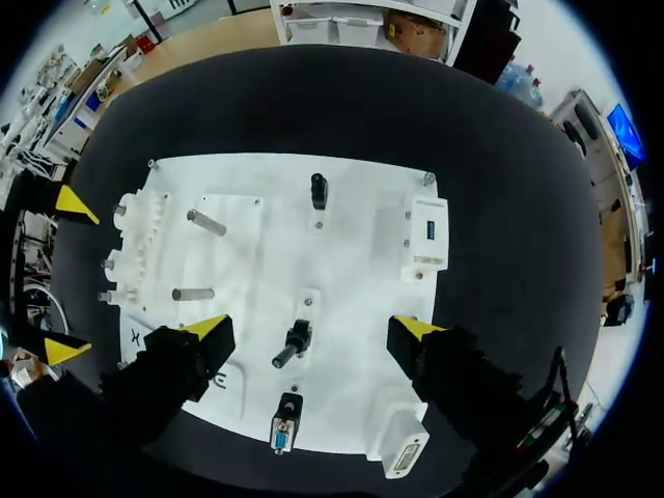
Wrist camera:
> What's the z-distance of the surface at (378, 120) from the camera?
17.9 cm
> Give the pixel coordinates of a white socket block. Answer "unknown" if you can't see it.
(427, 233)
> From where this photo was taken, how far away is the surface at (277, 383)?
13.5 cm
